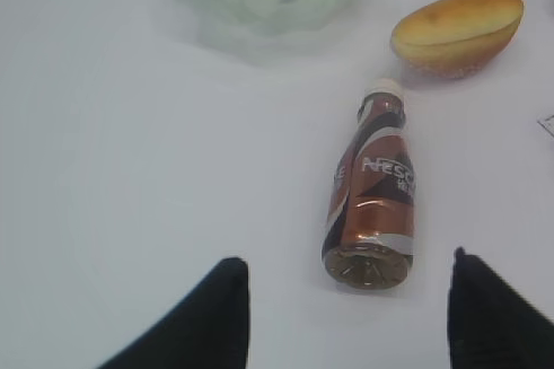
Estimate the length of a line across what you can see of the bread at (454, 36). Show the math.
Real size ≈ 10.7 cm
Endpoints: (401, 58), (523, 9)
Size in pixels = √((523 - 401)² + (58 - 9)²) = 131 px
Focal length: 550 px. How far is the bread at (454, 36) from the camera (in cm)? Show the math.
Distance = focal length × real size / size in pixels = 550 × 10.7 / 131 = 44.9 cm
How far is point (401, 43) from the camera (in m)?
0.45
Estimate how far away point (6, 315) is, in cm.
37.4
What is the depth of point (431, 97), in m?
0.47
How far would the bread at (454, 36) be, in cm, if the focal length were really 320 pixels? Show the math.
Distance = focal length × real size / size in pixels = 320 × 10.7 / 131 = 26.1 cm
